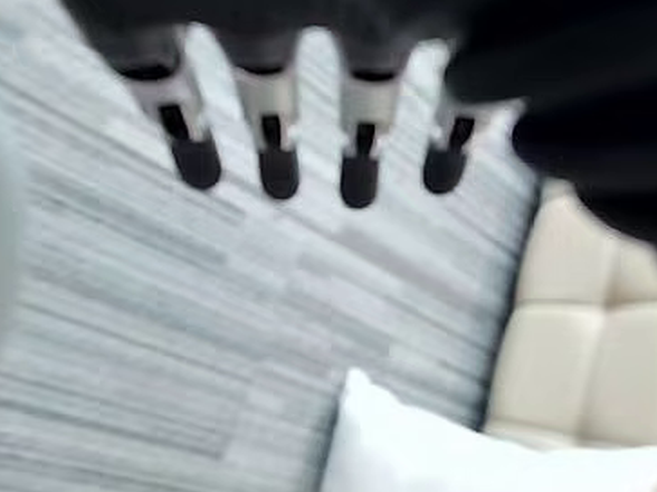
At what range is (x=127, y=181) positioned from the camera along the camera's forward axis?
582mm

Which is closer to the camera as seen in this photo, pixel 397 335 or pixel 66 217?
pixel 66 217

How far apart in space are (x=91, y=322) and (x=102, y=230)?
3.66 inches

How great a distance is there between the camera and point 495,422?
2.591 ft

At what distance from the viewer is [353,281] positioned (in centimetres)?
73.3

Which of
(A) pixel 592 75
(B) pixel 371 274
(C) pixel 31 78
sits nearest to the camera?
(A) pixel 592 75

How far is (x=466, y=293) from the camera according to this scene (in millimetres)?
844

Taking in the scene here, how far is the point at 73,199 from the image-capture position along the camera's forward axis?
21.58 inches

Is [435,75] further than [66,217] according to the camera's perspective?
Yes

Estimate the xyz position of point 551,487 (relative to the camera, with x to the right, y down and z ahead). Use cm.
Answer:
(22.7, 24.6, 53.4)

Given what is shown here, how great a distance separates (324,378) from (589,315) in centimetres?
37.3

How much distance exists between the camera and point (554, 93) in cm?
10.4

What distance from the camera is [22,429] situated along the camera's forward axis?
50.1 cm

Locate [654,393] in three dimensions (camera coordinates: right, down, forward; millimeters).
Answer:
(378, 171, 613)

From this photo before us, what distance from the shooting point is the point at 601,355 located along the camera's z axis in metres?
0.69

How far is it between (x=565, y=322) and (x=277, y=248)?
0.42 metres

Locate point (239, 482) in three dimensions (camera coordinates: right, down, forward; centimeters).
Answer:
(-10.2, 27.0, 61.0)

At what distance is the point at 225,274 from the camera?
0.63 m

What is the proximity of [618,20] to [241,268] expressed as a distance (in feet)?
1.90

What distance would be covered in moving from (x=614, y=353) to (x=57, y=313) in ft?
2.12

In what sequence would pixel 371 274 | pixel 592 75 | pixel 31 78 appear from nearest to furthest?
1. pixel 592 75
2. pixel 31 78
3. pixel 371 274

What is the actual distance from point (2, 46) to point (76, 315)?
25.7 centimetres

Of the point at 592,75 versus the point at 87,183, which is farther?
the point at 87,183
